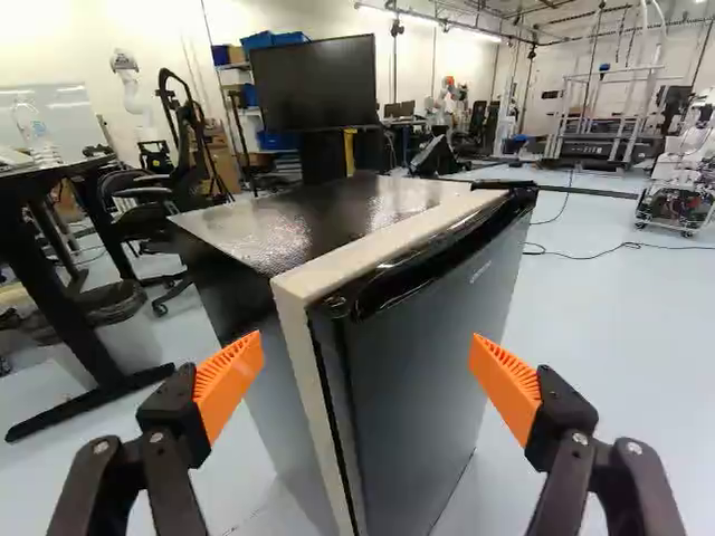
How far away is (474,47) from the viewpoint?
7.004 m

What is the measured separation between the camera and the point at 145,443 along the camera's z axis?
0.323 ft

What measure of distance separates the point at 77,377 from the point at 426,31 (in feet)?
27.543

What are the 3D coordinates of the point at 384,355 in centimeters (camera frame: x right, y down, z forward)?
(1.4, 6.5, 22.7)

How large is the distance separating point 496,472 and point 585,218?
2.924 m

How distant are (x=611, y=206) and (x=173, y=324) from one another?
4.318 metres

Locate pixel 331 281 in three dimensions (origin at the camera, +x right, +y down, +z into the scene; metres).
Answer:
(-0.029, 0.002, 0.211)

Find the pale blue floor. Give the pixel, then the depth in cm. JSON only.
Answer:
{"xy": [603, 289], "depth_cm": 159.0}

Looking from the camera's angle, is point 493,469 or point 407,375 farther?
point 493,469

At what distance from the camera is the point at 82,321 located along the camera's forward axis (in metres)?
0.889

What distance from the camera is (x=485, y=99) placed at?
26.001ft

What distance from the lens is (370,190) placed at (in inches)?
19.67

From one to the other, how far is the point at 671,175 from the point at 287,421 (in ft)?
11.096

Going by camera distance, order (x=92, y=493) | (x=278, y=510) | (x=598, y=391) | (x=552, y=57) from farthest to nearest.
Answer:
(x=552, y=57), (x=598, y=391), (x=278, y=510), (x=92, y=493)

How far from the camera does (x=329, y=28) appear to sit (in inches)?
202.78

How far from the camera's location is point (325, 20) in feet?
16.654

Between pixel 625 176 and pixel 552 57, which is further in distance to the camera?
pixel 552 57

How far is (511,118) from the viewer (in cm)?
747.0
